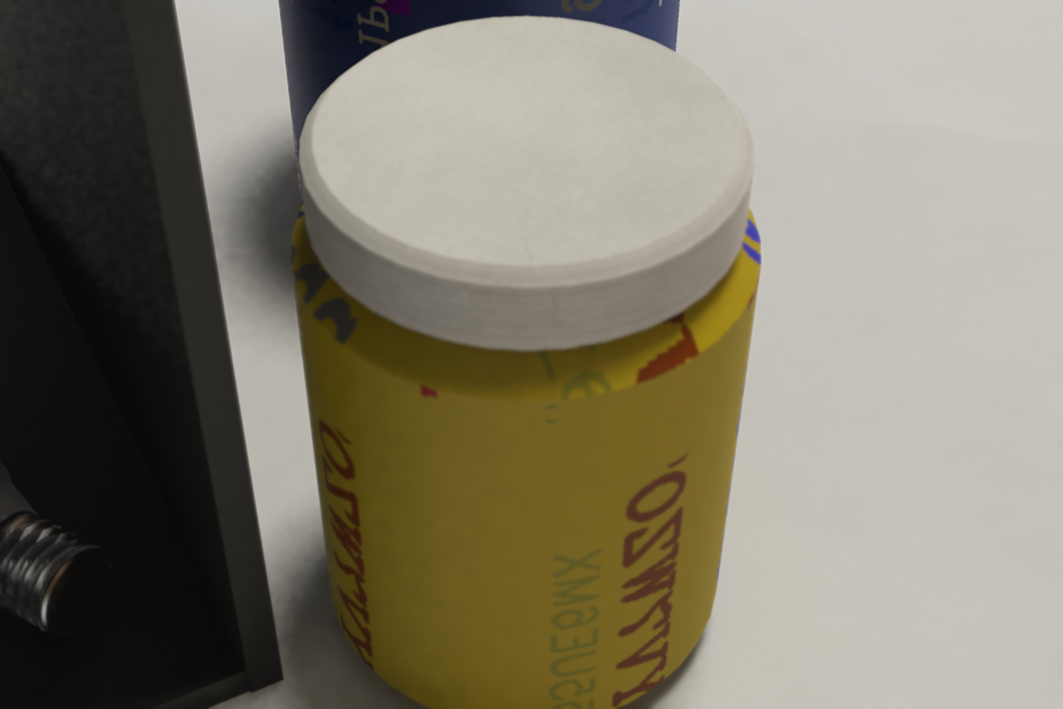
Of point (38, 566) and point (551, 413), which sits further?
point (38, 566)

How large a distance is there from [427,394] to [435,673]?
65 mm

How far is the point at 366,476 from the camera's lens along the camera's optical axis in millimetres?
244

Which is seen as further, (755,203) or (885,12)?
(885,12)

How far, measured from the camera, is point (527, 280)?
0.21 metres

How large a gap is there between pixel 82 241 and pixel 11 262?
0.246 ft

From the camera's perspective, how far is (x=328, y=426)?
0.25 m

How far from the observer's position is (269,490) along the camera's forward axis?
1.051ft

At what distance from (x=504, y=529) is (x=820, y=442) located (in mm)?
112

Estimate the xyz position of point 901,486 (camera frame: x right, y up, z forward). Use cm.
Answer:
(7.4, -2.6, 32.3)

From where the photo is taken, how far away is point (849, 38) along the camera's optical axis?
44.5 centimetres

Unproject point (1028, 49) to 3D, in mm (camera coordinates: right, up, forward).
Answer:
(136, 84, 442)

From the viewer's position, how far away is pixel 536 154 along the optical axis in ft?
0.75

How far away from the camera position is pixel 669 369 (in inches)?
8.87

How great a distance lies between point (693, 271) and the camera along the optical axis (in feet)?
0.72

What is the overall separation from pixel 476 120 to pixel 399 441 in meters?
0.05

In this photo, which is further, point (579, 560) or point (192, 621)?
point (192, 621)
